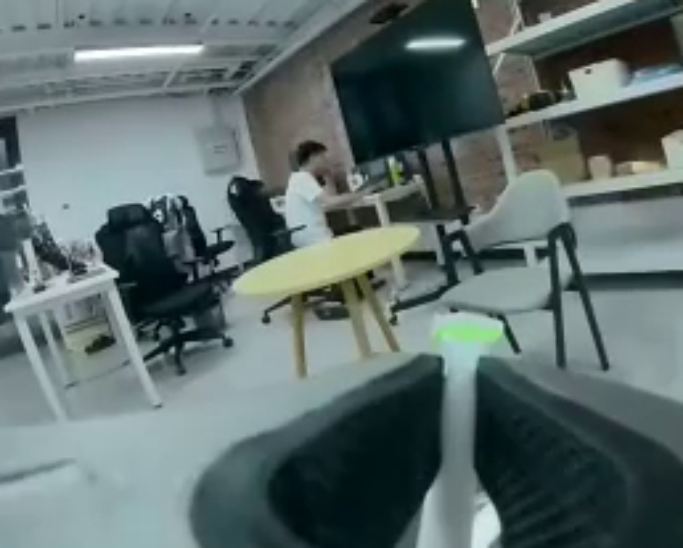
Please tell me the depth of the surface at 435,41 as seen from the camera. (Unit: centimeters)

162.6 cm or so.

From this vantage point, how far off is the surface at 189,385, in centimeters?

About 250.4 cm from the camera.

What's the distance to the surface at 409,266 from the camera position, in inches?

Close to 140.4 in.

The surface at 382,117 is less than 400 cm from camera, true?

Yes

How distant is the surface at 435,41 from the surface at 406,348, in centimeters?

My estimate is 155.5 cm.

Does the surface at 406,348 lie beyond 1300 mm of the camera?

Yes

